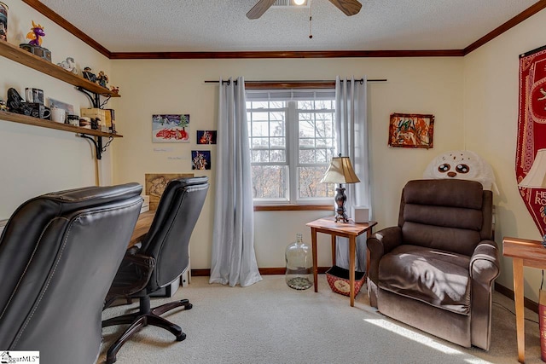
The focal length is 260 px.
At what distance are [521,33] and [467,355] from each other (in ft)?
8.45

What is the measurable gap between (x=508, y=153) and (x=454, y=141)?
0.54m

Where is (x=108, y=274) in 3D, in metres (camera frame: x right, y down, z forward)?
(-0.62, 0.35, 0.98)

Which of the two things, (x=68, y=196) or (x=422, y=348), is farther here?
(x=422, y=348)

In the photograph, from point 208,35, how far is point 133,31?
0.67 meters

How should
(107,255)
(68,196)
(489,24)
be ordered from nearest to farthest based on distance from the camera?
1. (68,196)
2. (107,255)
3. (489,24)

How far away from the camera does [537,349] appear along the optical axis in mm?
1687

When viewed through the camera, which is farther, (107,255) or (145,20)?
(145,20)

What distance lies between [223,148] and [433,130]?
229 centimetres

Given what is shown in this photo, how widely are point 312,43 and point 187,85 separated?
1401 millimetres

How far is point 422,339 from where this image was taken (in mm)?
1785

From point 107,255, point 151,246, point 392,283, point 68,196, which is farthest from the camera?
point 392,283

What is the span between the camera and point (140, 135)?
2.87 metres

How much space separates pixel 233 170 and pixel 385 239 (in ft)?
5.19

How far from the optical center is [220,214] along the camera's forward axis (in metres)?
2.75

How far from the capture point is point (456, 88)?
112 inches

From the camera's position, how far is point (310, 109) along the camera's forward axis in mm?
2902

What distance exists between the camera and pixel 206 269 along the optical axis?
2.90 metres

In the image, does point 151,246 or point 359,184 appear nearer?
point 151,246

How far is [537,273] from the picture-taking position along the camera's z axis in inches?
85.0

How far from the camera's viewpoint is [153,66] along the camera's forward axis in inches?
112

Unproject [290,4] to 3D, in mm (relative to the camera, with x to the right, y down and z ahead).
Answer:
(134, -1362, 2000)

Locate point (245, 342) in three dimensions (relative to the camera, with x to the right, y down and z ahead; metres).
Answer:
(-0.19, 1.11, 1.80)
